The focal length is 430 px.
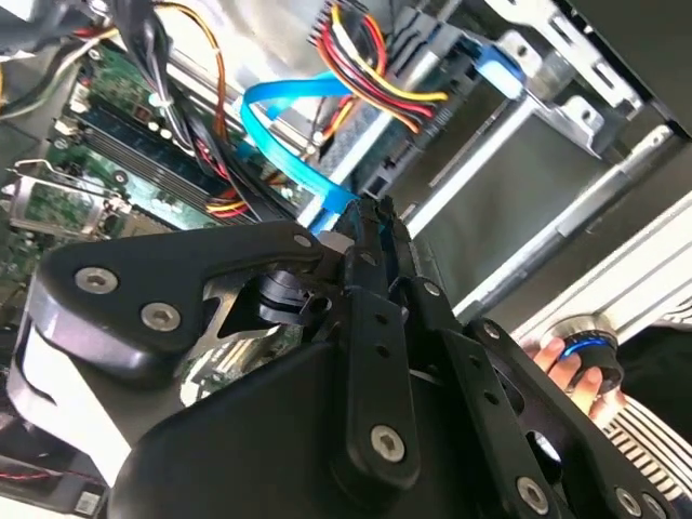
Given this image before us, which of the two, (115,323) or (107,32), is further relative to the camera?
(107,32)

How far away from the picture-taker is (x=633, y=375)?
2.237ft

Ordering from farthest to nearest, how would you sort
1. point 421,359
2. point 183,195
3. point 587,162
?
1. point 183,195
2. point 587,162
3. point 421,359

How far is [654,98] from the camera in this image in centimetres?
14.2

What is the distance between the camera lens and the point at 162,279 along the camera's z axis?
0.077 m

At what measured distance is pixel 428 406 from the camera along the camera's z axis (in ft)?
0.274

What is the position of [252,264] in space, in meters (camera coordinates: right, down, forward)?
(-0.020, 0.002, 0.095)

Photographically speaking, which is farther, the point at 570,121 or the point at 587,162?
the point at 587,162

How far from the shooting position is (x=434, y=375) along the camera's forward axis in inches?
3.77

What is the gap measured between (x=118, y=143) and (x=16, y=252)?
15.6 cm

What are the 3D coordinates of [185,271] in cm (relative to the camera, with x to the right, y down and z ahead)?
(-3.0, 0.3, 8.1)

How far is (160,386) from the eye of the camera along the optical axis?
68 millimetres

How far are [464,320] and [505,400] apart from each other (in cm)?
11.3

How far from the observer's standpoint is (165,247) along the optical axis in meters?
0.085

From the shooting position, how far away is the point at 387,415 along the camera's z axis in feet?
0.222

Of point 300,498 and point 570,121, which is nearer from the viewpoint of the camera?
point 300,498

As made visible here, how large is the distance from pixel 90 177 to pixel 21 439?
0.619 feet

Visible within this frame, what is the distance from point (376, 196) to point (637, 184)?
97 millimetres

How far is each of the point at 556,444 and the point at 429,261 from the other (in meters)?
0.190

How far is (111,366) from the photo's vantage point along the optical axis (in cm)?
6.5

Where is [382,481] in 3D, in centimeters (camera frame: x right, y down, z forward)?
(0.5, 3.0, 5.8)

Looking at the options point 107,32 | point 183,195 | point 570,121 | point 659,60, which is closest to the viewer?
point 659,60

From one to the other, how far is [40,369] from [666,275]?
482mm
